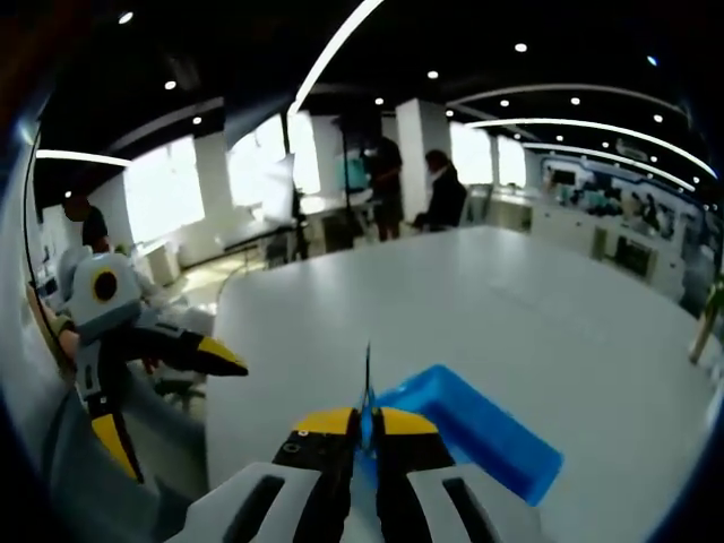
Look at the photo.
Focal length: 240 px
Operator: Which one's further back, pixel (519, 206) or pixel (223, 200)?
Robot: Pixel (223, 200).
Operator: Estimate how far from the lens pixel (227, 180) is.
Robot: 336 cm.
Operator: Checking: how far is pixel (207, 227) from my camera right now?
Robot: 353 cm.
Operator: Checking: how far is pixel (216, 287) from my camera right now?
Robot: 272 cm.
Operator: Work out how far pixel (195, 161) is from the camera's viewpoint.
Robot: 295 cm.
